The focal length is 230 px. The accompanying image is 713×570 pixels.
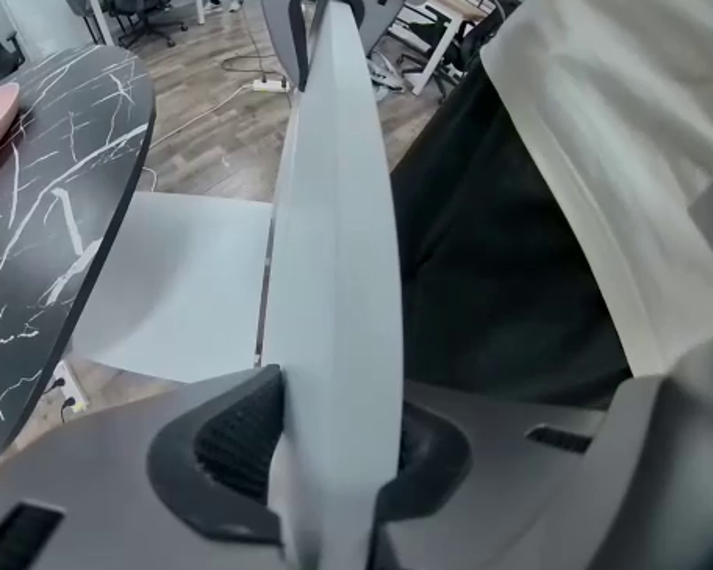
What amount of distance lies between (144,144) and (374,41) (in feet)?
0.797

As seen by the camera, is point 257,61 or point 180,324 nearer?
point 180,324

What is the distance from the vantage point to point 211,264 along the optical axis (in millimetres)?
396

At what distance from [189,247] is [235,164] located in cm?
72.5

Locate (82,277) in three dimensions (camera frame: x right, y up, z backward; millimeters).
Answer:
(-214, -2, -110)

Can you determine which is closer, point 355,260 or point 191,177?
point 355,260

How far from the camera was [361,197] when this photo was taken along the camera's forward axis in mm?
76

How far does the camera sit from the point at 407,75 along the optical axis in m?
1.540

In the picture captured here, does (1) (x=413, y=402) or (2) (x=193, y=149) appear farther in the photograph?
(2) (x=193, y=149)

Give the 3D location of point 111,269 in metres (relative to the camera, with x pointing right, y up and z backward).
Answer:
(-0.478, 0.016, -0.313)

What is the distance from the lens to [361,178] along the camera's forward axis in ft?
0.254

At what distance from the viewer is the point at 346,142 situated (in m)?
0.079

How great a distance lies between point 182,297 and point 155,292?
5.7cm

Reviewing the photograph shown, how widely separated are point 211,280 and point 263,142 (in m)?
0.917

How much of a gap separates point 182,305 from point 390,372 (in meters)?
0.437

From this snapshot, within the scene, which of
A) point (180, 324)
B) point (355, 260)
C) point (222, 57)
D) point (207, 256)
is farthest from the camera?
point (222, 57)

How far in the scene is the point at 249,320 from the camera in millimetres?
400

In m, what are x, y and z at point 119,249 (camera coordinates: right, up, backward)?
(-0.475, 0.060, -0.326)

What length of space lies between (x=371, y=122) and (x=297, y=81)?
5.03 inches

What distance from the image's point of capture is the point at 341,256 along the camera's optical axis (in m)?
0.069

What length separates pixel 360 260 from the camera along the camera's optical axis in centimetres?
7.1

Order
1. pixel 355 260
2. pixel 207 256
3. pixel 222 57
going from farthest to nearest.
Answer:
pixel 222 57, pixel 207 256, pixel 355 260

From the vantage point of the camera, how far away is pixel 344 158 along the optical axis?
0.078 metres
